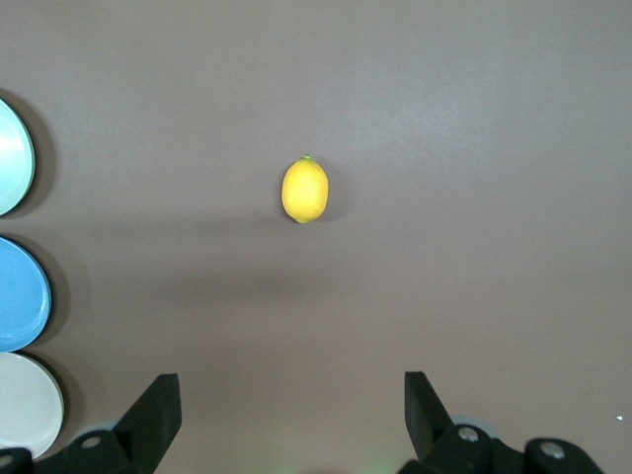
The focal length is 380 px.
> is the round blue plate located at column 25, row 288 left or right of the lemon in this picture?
left
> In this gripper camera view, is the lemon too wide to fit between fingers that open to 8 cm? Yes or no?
no
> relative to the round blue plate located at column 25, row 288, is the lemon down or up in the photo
up
